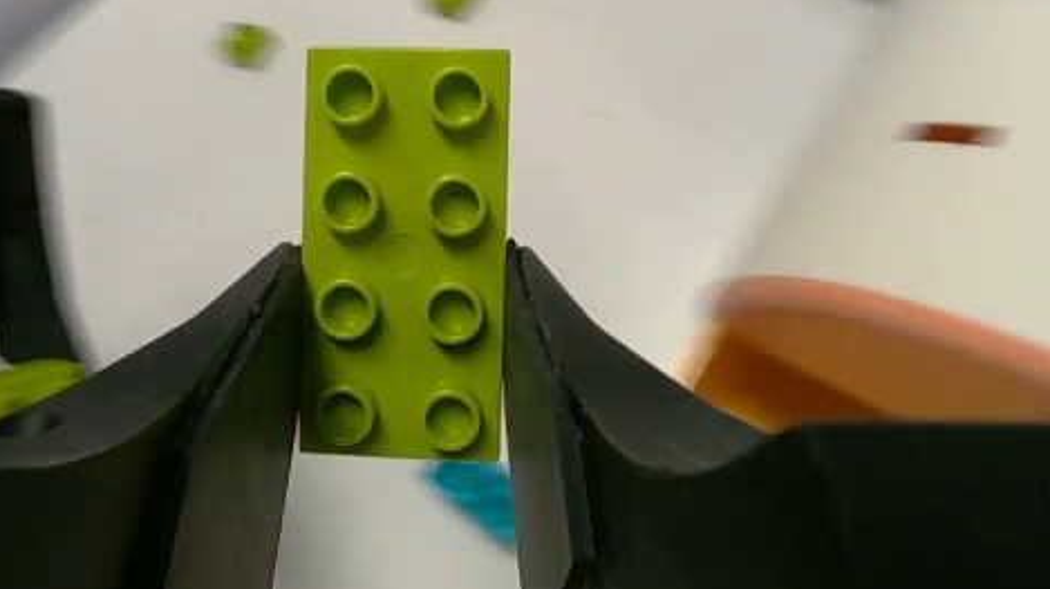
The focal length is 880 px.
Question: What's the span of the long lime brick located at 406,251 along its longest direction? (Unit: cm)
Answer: The maximum extent of the long lime brick located at 406,251 is roughly 6.3 cm.

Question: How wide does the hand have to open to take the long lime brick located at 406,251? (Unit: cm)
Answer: From the image, the width of the long lime brick located at 406,251 is estimated at 3.1 cm.

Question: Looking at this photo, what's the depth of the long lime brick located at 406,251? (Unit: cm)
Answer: The camera is separated from the long lime brick located at 406,251 by 13.4 cm.

